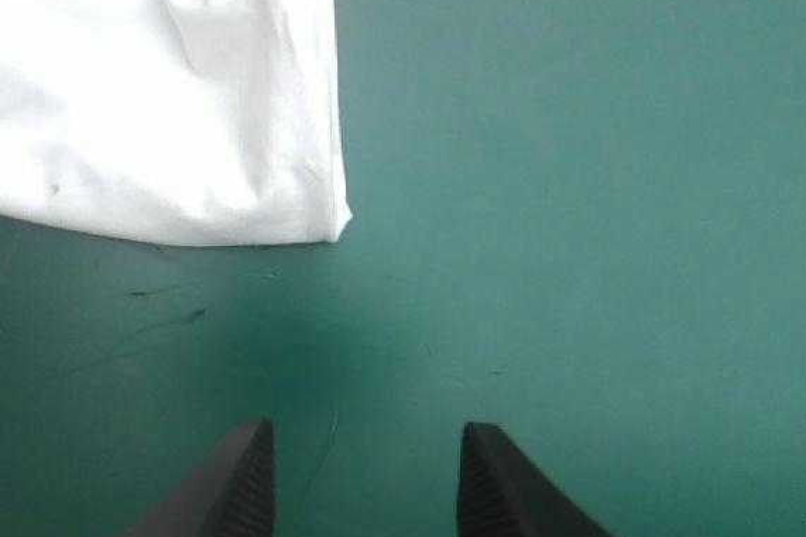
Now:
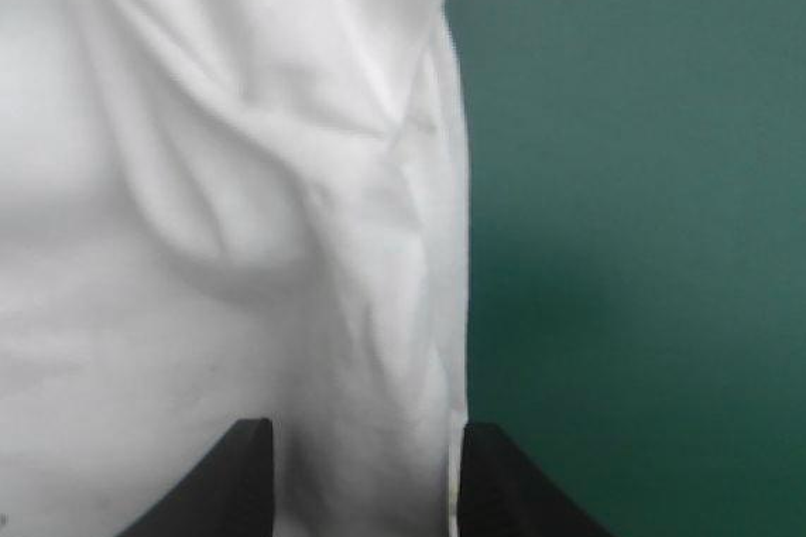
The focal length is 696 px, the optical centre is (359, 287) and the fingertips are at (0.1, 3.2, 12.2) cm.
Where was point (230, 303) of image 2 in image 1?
[208, 75]
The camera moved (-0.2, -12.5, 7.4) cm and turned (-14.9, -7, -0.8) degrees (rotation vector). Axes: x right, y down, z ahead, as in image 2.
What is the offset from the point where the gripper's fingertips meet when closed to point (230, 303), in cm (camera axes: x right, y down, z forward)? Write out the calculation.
Match in image 1: (208, 75)
Lens distortion: small
With the camera's turn undone = (208, 75) rotated by (14.9, 7, 0.8) degrees = (287, -140)
Shift in y = -140 - 303 = -443 px
Pixels from centre = -140 - 287 = -427 px
Depth = (focal length * move down - pixels from centre * move ahead) / shift = (696 * (-12.5) - (-427) * 7.4) / (-443) = (-8700 - (-3159.8)) / (-443) = -5540.2 / (-443) = 12.5 cm
Right of the camera = (x - centre x) * depth / focal length = (230 - 359) * 12.5 / 696 = -2.3 cm
Down from the camera = (y - centre y) * depth / focal length = (303 - 287) * 12.5 / 696 = 0.3 cm
From the fingertips = (right, down, depth) - fingertips = (-2.3, 0.3, 12.5) - (0.1, 3.2, 12.2) = (-2.4, -2.9, 0.3) cm
If I closed now, would that point be between the fingertips? no
